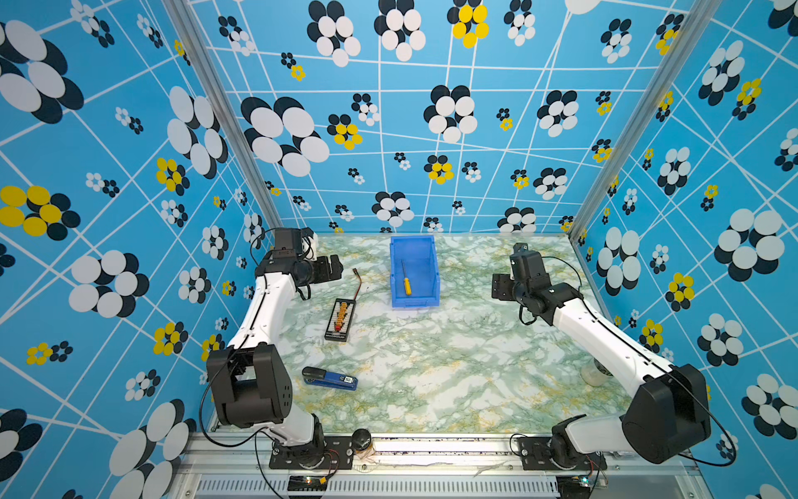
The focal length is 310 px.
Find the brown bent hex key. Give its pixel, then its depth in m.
(354, 269), 1.115 m
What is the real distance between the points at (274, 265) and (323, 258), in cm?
17.9
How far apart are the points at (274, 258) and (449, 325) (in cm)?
56.7
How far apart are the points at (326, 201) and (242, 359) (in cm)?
78.8
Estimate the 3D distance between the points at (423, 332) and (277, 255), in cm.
50.3
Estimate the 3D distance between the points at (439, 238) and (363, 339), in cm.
50.5
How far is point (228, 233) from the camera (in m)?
0.91
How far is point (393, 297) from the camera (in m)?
0.96
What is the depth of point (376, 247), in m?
1.19
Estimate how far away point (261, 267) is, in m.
0.61
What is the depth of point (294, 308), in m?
1.02
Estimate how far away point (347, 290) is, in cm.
105.9
